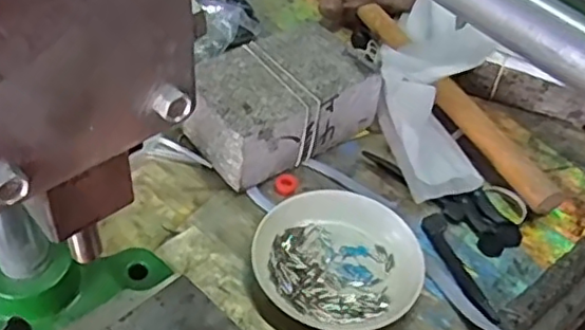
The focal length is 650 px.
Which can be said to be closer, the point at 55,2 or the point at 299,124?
the point at 55,2

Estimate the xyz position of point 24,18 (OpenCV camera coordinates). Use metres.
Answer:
(-0.065, -0.035, 0.154)

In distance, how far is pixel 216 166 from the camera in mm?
537

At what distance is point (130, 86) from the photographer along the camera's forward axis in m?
0.19

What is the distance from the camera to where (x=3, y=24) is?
0.15 metres

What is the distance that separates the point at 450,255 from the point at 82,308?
10.52 inches

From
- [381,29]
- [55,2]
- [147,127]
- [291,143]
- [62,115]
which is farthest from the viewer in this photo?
[381,29]

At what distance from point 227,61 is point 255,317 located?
8.67 inches

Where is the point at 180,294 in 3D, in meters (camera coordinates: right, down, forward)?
(-0.069, 0.080, 0.400)

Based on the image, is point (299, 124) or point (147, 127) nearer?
point (147, 127)

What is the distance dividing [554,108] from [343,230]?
0.25 meters

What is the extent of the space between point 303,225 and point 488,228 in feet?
0.47

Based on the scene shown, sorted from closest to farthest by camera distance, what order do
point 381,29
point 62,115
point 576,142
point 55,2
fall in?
point 55,2 → point 62,115 → point 576,142 → point 381,29

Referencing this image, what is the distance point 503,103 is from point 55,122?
0.53 m

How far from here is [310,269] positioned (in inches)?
18.80

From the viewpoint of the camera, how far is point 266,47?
1.869 feet

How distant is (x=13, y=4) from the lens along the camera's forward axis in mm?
150

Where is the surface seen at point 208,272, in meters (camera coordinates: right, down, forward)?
(-0.060, 0.077, 0.468)

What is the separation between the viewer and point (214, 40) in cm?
61.8

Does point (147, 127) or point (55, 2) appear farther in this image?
point (147, 127)

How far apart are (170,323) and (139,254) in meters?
0.08

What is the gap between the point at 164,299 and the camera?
39.7 cm

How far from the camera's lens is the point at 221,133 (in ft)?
1.66
